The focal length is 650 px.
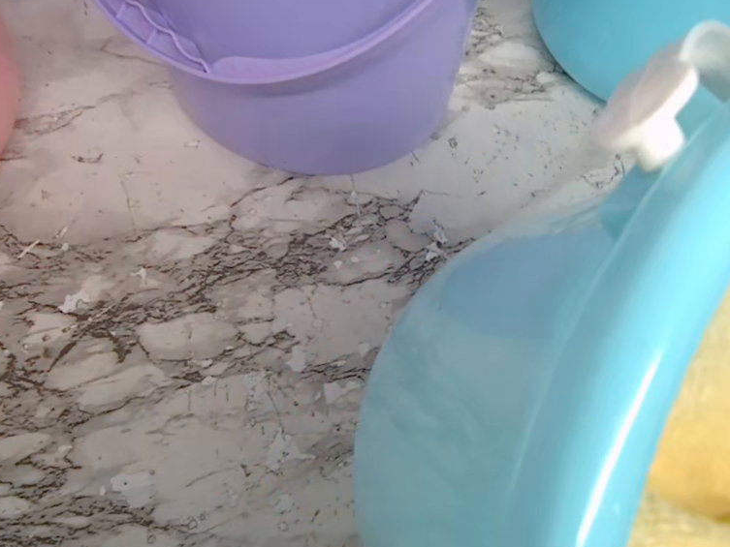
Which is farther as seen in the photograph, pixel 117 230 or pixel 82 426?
pixel 117 230

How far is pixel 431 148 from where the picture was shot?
388 millimetres

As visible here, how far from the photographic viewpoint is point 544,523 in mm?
73

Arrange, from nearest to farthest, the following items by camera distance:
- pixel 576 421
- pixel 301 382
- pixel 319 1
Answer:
pixel 576 421 < pixel 319 1 < pixel 301 382

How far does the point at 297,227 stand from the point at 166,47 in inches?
3.79

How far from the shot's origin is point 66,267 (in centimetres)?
34.3

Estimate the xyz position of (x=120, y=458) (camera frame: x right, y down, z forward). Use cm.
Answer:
(-9.5, 7.2, 29.9)

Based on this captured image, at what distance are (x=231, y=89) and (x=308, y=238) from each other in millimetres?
76

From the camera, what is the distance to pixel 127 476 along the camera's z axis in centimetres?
29.6

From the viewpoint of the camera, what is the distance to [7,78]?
1.157 ft

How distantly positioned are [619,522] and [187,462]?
0.829 ft

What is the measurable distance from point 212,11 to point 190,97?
0.269 feet

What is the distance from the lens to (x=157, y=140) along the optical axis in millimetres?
380

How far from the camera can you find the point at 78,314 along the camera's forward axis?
0.33 m

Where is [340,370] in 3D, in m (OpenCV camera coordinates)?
(-0.008, 0.044, 0.319)

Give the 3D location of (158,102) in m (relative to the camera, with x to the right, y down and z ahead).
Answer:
(-0.103, -0.085, 0.393)

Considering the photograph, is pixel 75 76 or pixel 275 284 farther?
pixel 75 76

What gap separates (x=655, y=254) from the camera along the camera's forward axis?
0.08m

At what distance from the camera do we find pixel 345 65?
0.28 metres

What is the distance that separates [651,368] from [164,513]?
0.26 m

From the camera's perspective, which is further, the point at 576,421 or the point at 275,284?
the point at 275,284

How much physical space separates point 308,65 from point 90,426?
0.547 feet

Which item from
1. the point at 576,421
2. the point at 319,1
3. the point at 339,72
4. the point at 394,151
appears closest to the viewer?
the point at 576,421
